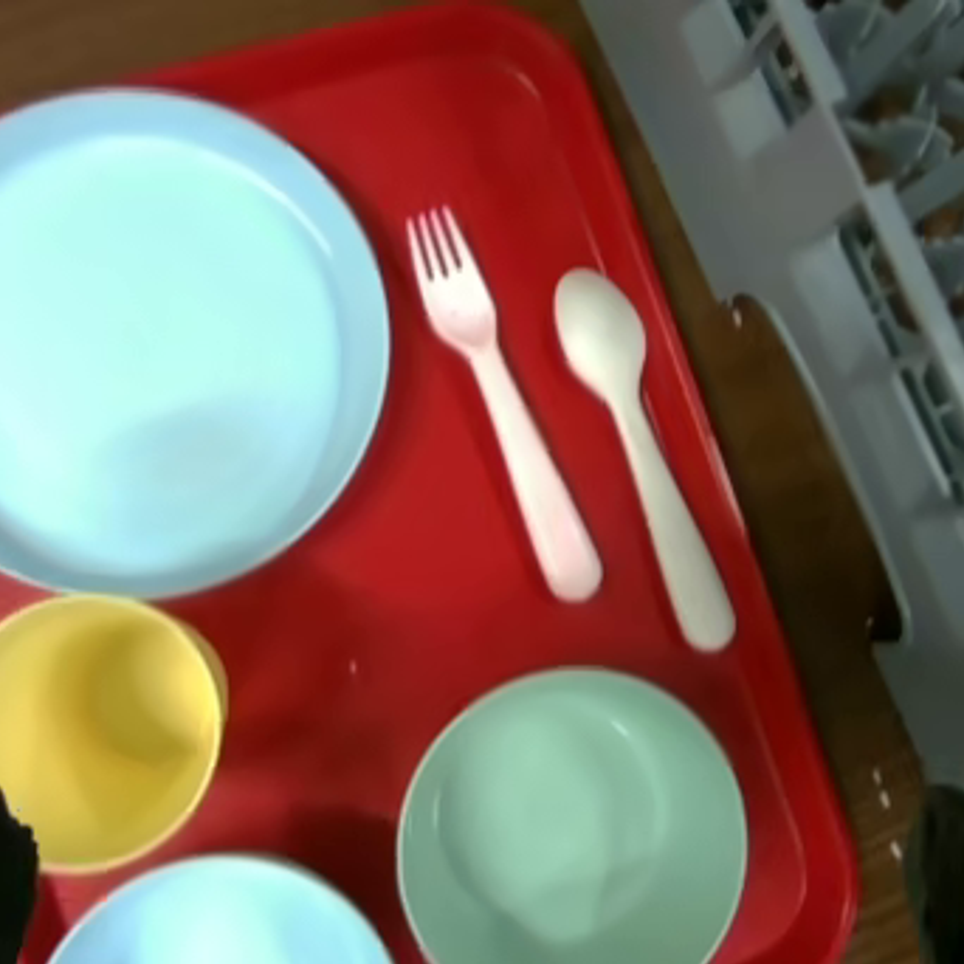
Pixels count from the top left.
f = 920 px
In image coordinates, the gripper lies on the following side of the plate @ (125,339): right.
In this shot, the vertical image direction of the red tray @ (328,677) with respect to the plate @ (125,339) is down.
direction to move the red tray @ (328,677) to reach the plate @ (125,339), left or right: left
